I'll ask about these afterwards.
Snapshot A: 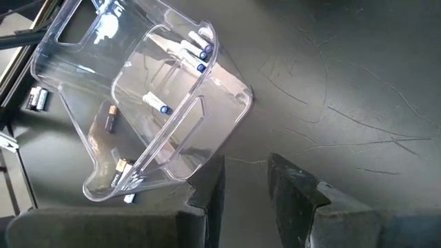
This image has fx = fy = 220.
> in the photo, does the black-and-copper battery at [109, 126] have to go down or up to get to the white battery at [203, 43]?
Up.
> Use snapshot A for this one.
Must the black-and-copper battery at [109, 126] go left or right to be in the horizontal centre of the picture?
Right.
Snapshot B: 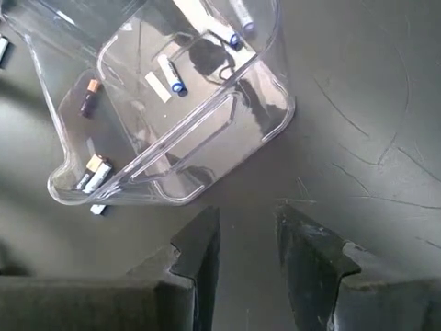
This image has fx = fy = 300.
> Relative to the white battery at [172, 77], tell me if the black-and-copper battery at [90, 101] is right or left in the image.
Left.
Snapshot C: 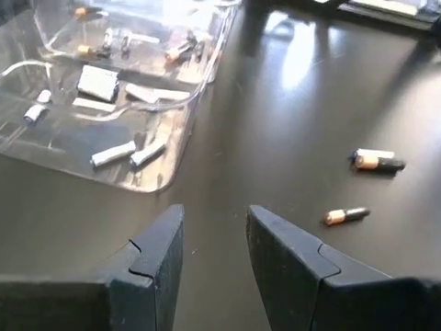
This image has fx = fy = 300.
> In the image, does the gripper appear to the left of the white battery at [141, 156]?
No.
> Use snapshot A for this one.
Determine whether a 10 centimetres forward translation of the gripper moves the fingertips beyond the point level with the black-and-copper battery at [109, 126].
No.
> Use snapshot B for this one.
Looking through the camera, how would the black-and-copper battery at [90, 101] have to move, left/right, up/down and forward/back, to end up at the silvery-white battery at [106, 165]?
Right by 3.4 centimetres; down by 7.3 centimetres; back by 4.0 centimetres.
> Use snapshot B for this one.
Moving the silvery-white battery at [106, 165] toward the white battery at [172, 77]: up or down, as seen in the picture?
Up.
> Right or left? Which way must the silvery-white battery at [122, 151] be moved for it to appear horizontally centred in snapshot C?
Right.
